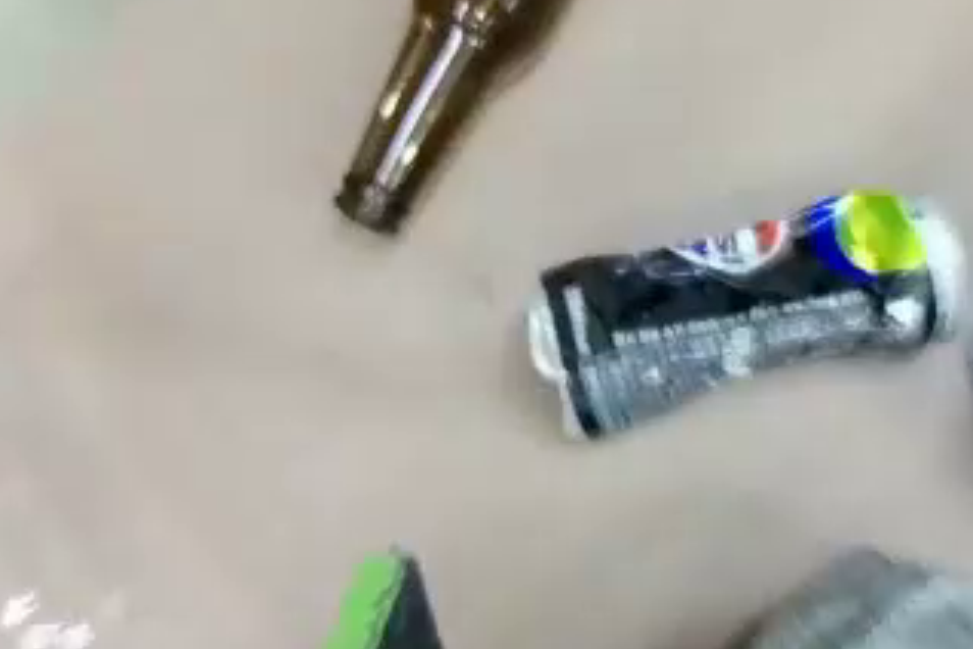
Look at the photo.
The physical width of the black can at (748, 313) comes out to 1.8 inches.
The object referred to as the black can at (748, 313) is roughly 5.4 inches long.
